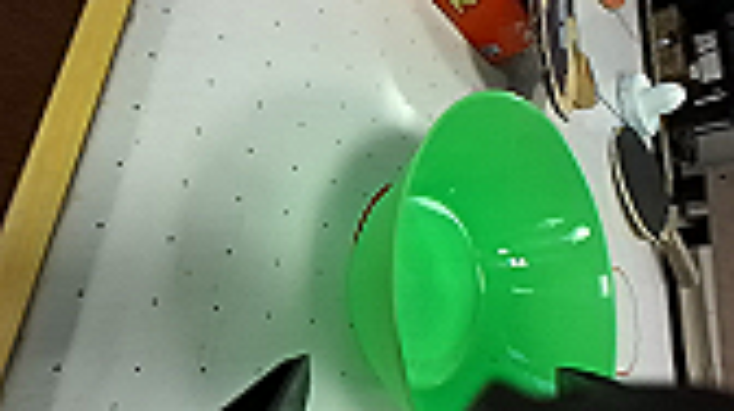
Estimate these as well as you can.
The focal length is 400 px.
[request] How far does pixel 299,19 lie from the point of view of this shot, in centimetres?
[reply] 22.5 cm.
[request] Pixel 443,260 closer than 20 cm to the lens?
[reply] No.
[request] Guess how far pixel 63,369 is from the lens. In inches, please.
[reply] 5.4 in.
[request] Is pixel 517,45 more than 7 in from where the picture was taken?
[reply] Yes.
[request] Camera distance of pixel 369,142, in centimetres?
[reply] 24.6 cm.
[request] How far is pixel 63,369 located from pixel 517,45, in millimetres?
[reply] 347 mm.
